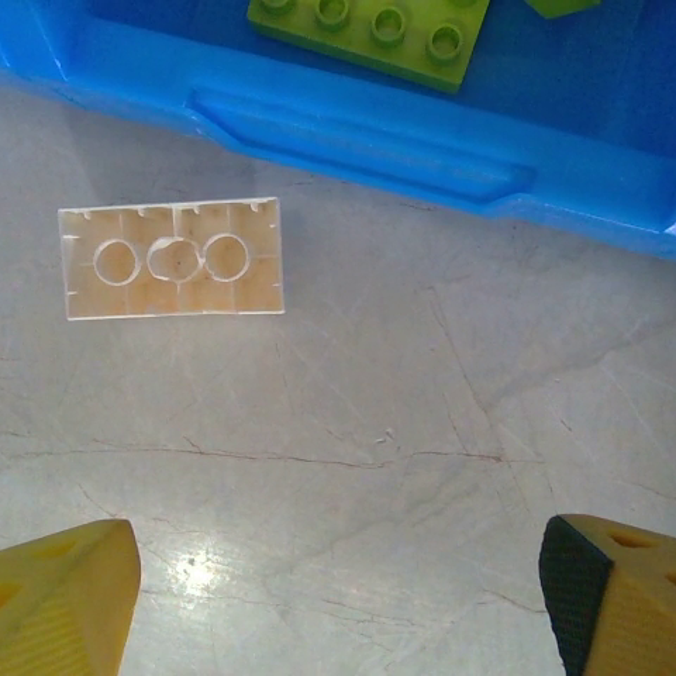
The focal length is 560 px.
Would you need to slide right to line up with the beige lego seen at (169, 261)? No.
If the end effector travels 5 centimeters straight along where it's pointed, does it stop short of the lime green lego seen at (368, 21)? Yes.
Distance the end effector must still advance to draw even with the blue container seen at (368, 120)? Approximately 5.4 centimeters.
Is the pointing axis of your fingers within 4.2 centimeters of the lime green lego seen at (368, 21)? No.
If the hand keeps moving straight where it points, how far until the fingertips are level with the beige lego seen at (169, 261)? Approximately 8.2 centimeters.
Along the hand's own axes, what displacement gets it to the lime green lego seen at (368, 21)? Right by 0.8 centimeters, up by 8.4 centimeters and forward by 10.6 centimeters.
